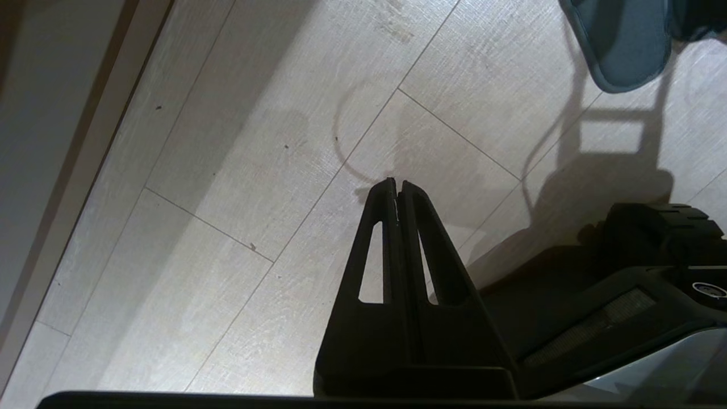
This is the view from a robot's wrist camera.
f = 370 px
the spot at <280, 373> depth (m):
0.58
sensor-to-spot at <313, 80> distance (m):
0.41
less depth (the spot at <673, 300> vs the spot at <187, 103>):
spot at <673, 300>
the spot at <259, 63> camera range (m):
0.40
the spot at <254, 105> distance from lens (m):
0.42
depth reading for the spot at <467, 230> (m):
0.48
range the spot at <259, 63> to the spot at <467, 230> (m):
0.32
